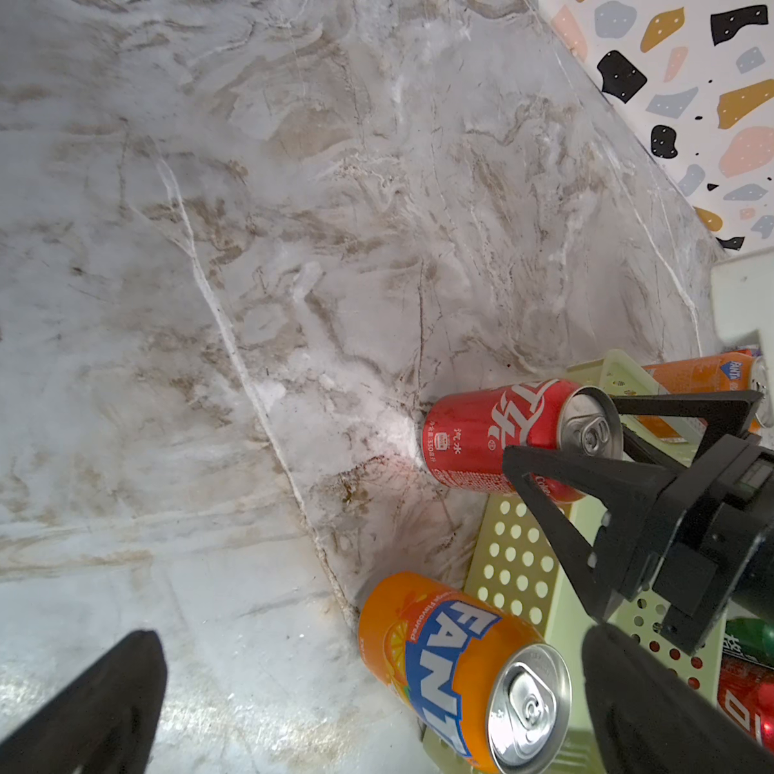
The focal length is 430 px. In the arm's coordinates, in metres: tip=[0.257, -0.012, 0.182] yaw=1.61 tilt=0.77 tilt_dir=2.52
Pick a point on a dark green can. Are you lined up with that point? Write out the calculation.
Dark green can: pixel (755, 640)
Going straight down, the gripper lands at: (214, 534)
Error right in the picture ≈ 0.401 m
Error up in the picture ≈ -0.100 m
Picture right, in the arm's axes = (cos(yaw), sin(yaw)) = (cos(1.61), sin(1.61)) = (-0.039, 0.999)
Picture up, in the arm's axes = (-sin(yaw), cos(yaw)) = (-0.999, -0.039)
Move = error right · picture right + error up · picture up = 0.401 · (-0.039, 0.999) + (-0.100) · (-0.999, -0.039) = (0.084, 0.404) m
Target = tip + move = (0.257, -0.012) + (0.084, 0.404) = (0.341, 0.392) m
Distance to move = √(0.084² + 0.404²) = 0.413 m
Lined up (within 0.02 m)? 0.413 ≥ 0.02, so no
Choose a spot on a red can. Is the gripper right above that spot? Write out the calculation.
Red can: pixel (544, 415)
Going straight down, the gripper lands at: (214, 534)
Error right in the picture ≈ 0.141 m
Error up in the picture ≈ 0.060 m
Picture right, in the arm's axes = (cos(yaw), sin(yaw)) = (cos(1.61), sin(1.61)) = (-0.039, 0.999)
Picture up, in the arm's axes = (-sin(yaw), cos(yaw)) = (-0.999, -0.039)
Move = error right · picture right + error up · picture up = 0.141 · (-0.039, 0.999) + 0.060 · (-0.999, -0.039) = (-0.065, 0.139) m
Target = tip + move = (0.257, -0.012) + (-0.065, 0.139) = (0.192, 0.127) m
Distance to move = √((-0.065)² + 0.139²) = 0.153 m
Lined up (within 0.02 m)? 0.153 ≥ 0.02, so no
